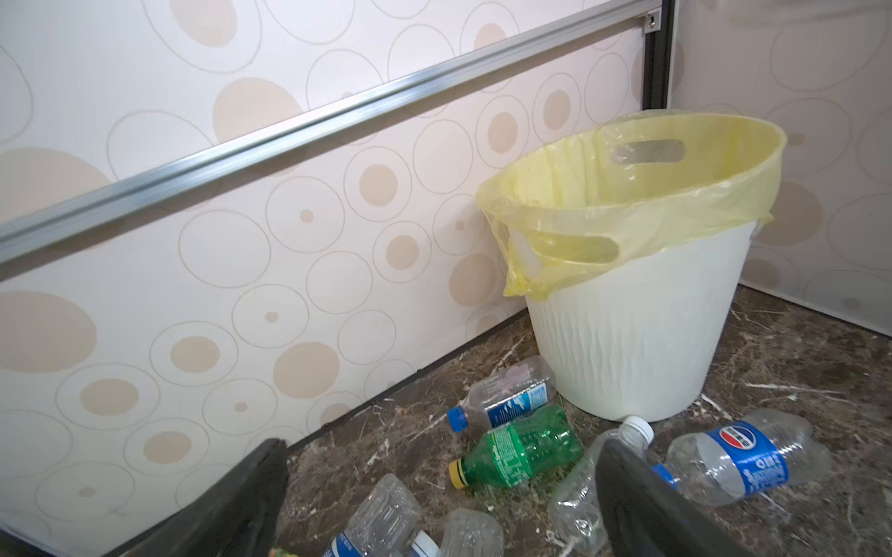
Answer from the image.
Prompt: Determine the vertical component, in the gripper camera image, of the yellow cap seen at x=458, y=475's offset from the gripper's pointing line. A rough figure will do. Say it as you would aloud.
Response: two hundred ninety-four millimetres down

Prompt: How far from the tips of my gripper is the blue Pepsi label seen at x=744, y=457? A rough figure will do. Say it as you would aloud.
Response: three hundred seventy-three millimetres

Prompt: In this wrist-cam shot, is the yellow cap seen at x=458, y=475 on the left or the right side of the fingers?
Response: right

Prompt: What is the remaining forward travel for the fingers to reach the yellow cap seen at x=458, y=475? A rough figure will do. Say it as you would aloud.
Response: one hundred eighty-five millimetres

